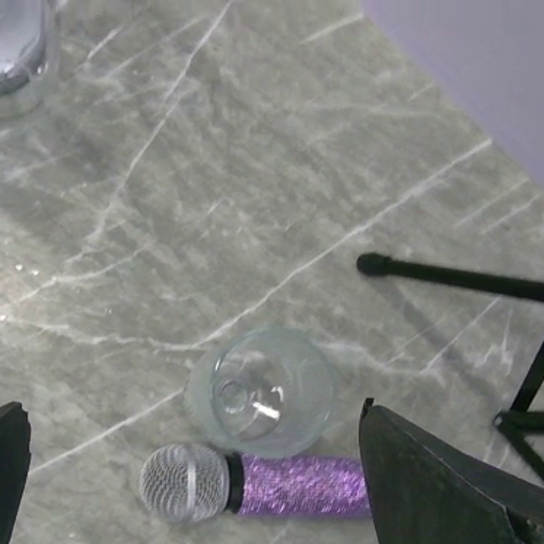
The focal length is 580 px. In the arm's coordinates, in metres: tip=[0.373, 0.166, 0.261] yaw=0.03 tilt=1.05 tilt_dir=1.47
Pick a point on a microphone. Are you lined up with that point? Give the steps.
Microphone: pixel (191, 482)
Going straight down, the gripper lands at: (127, 430)
Gap right in the image ≈ 0.035 m
Gap up in the image ≈ -0.031 m
Image right, in the arm's axes = (cos(yaw), sin(yaw)) = (cos(0.03), sin(0.03)) = (1.000, 0.030)
Image up, in the arm's axes = (-sin(yaw), cos(yaw)) = (-0.030, 1.000)
Move = gap right * image right + gap up * image up = 0.035 * (1.000, 0.030) + (-0.031) * (-0.030, 1.000) = (0.036, -0.030) m
Target = tip + move = (0.373, 0.166) + (0.036, -0.030) = (0.409, 0.136) m
Distance to move = sqrt(0.036^2 + (-0.030)^2) = 0.047 m
Lined up (within 0.02 m)? 0.047 >= 0.02, so no
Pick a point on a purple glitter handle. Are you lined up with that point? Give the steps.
Purple glitter handle: pixel (321, 487)
Going straight down, the gripper lands at: (127, 430)
Gap right in the image ≈ 0.123 m
Gap up in the image ≈ -0.037 m
Image right, in the arm's axes = (cos(yaw), sin(yaw)) = (cos(0.03), sin(0.03)) = (1.000, 0.030)
Image up, in the arm's axes = (-sin(yaw), cos(yaw)) = (-0.030, 1.000)
Move = gap right * image right + gap up * image up = 0.123 * (1.000, 0.030) + (-0.037) * (-0.030, 1.000) = (0.124, -0.033) m
Target = tip + move = (0.373, 0.166) + (0.124, -0.033) = (0.497, 0.133) m
Distance to move = sqrt(0.124^2 + (-0.033)^2) = 0.128 m
Lined up (within 0.02 m)? 0.128 >= 0.02, so no
